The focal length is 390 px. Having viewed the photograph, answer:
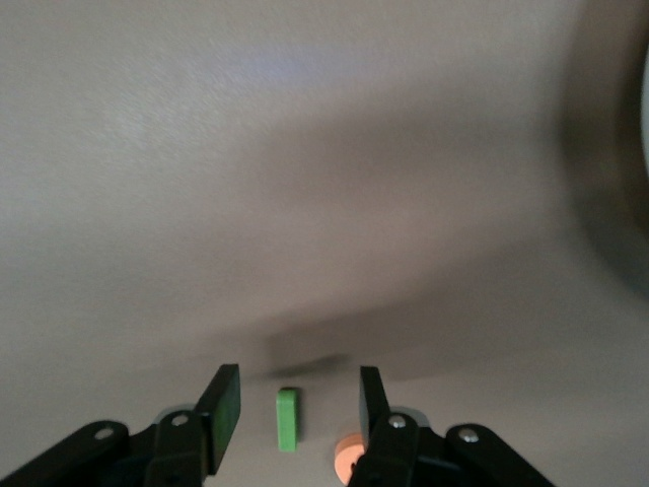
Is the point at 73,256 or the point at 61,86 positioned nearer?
the point at 61,86

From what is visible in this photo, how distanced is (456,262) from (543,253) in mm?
34

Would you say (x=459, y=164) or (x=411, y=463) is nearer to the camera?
(x=411, y=463)

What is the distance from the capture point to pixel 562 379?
0.174 metres

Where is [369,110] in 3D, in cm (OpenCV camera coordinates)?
(1.6, -5.0, 14.4)

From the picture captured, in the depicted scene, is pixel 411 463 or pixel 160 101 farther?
pixel 160 101

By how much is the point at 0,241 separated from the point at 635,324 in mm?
272

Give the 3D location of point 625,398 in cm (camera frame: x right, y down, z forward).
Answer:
(13.4, 6.9, 17.5)

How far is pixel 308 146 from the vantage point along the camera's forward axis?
0.488 ft

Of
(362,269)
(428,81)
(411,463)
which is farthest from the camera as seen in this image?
(362,269)

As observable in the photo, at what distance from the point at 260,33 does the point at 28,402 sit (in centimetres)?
20.3

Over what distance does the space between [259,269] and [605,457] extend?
186mm

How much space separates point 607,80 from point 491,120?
0.040m

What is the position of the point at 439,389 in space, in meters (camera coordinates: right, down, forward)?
(0.051, 0.065, 0.178)

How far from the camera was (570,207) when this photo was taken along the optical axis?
0.150 metres

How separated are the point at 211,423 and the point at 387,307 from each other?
0.082m

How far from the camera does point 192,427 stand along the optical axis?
0.370 feet

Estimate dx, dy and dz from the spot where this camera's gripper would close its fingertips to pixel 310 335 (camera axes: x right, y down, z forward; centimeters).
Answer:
(0.4, -2.0, 0.9)

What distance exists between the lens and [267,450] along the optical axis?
193 millimetres

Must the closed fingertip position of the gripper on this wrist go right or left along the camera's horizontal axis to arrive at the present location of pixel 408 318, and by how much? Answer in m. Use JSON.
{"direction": "right", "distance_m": 0.045}

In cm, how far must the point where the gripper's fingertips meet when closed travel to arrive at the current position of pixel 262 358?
2.4

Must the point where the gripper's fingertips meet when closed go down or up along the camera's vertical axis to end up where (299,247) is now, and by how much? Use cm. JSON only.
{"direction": "up", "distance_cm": 5.9}

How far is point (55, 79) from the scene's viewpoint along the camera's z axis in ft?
0.480

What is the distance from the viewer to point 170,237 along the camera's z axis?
0.532 ft

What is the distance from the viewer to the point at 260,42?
0.456 feet

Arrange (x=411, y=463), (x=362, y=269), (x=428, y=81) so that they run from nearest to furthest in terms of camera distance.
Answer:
(x=411, y=463), (x=428, y=81), (x=362, y=269)

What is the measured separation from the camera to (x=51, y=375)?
18.6 cm
